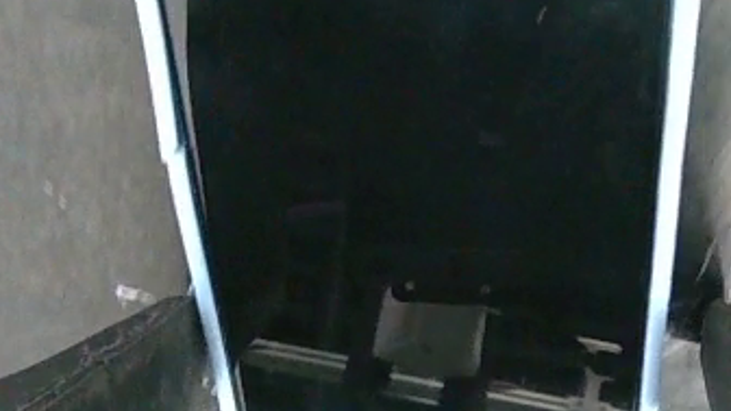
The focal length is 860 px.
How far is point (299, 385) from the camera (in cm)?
15.1
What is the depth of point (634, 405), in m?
0.151
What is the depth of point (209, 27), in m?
0.124
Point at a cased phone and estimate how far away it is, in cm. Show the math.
Pixel: (436, 125)
Opposite edges: (157, 134), (686, 134)
Size in pixels = 686 − 157 = 529 px
Physical size ≈ 8.1 cm
Depth = focal length × physical size / size in pixels = 860 × 8.1 / 529 = 13.2 cm
